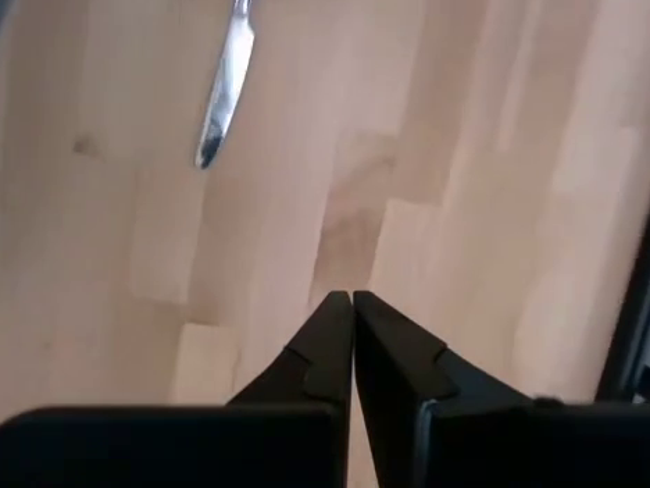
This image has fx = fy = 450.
Input: How far is the surface at column 111, row 377 from where the picture was taken?
[1] 343 mm [2] 629 mm
Output: [1]
Input: Next: the surface at column 199, row 216 or the surface at column 481, row 278, which is closer to the camera?
[1] the surface at column 199, row 216 [2] the surface at column 481, row 278
Output: [1]
Input: Tell me the depth offset from the surface at column 132, row 41 to the surface at column 582, row 273.
[1] 938 mm [2] 211 mm [3] 100 mm [4] 445 mm
Output: [3]
